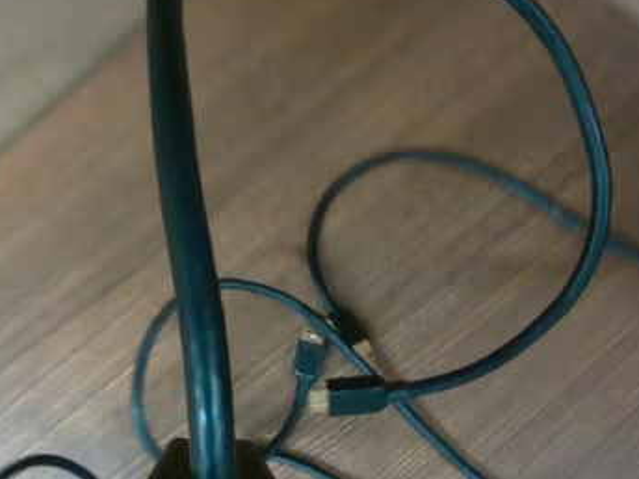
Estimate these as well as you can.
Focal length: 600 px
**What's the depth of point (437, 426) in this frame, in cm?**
around 32.1 cm

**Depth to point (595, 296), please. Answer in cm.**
around 33.6 cm

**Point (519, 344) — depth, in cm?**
around 33.1 cm

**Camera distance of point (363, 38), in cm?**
around 38.6 cm

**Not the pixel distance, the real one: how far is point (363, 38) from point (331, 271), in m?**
around 0.150 m

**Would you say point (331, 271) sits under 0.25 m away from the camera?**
no

